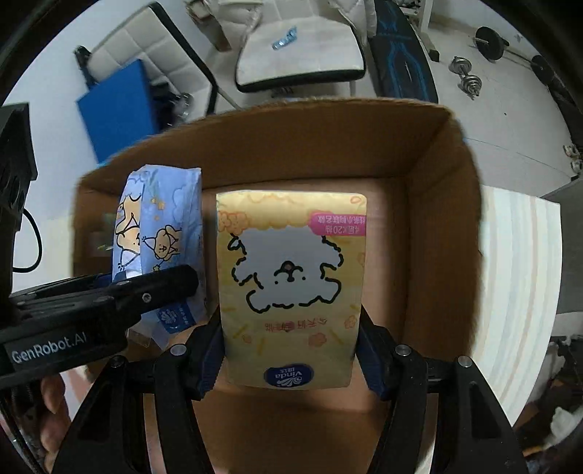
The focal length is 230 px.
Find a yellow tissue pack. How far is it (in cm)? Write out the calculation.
Position in the image: (290, 252)
Edges: (219, 289), (361, 291)
Apparent size = sqrt((361 - 219)**2 + (291 - 289)**2) = 142 px
Physical size ~ 5.9 cm
Distance = focal length * physical size / apparent size = 230 * 5.9 / 142 = 9.6 cm
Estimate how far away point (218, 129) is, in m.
0.127
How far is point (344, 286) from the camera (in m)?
0.088
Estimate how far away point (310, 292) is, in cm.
8.9
